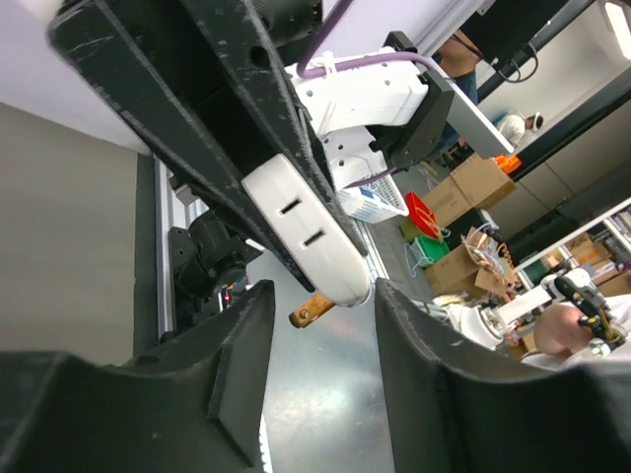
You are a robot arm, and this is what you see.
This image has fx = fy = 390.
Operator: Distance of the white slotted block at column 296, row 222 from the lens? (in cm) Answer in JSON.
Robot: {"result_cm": 11.9}
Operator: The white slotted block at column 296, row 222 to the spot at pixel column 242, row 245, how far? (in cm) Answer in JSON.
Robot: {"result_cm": 36.0}
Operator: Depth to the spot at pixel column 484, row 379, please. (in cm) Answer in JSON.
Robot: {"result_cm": 4.7}
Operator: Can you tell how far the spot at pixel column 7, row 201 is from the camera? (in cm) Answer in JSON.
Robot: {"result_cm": 45.7}
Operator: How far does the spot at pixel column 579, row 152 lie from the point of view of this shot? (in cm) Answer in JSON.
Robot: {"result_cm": 401.7}
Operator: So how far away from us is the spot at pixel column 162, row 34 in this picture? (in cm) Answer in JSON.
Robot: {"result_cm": 14.0}
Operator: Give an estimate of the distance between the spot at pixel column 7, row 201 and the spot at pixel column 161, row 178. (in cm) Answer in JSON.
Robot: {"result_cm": 23.4}
